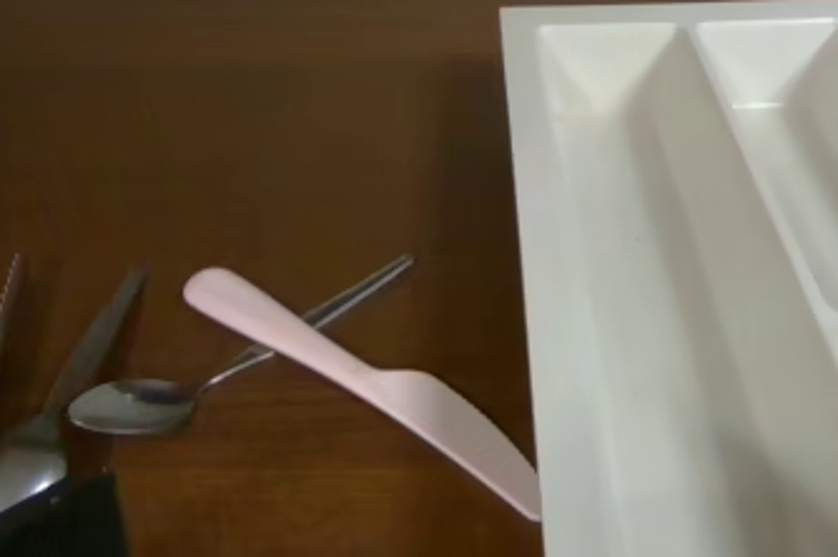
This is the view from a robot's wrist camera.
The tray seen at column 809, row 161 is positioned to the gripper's right.
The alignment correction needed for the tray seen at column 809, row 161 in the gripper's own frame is 14.5 cm to the right and 7.6 cm down.
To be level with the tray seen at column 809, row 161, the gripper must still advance 30.3 cm.
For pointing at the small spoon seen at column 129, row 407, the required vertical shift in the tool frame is down.
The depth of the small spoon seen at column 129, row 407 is 27.9 cm.
